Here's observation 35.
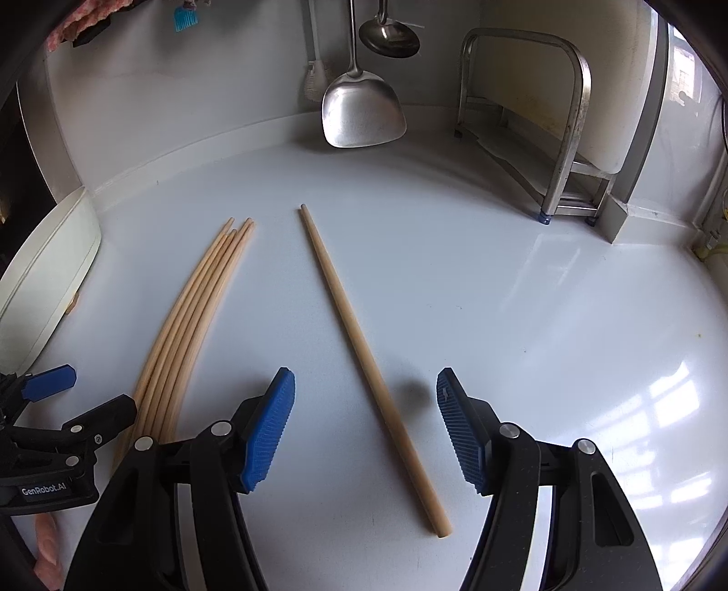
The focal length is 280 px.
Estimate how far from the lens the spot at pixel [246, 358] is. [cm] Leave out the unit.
14.1
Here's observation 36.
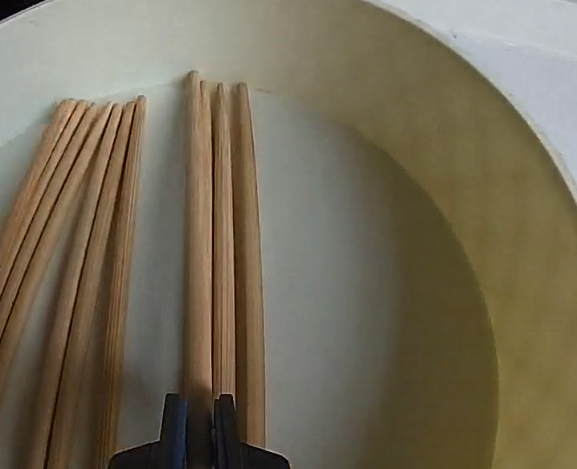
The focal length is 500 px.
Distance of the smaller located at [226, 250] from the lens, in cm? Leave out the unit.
16.6
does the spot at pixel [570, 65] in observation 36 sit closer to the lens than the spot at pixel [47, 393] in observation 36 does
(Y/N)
N
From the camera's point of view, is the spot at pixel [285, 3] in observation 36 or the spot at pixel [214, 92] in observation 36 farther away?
spot at pixel [214, 92] in observation 36
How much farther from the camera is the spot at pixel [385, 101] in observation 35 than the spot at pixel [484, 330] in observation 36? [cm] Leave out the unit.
10.0
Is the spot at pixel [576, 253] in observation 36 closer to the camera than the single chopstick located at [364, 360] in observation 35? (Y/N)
Y
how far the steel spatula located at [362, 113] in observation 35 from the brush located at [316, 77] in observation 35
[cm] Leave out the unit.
9.7
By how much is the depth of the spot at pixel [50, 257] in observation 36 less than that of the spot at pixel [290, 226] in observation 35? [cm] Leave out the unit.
3.7
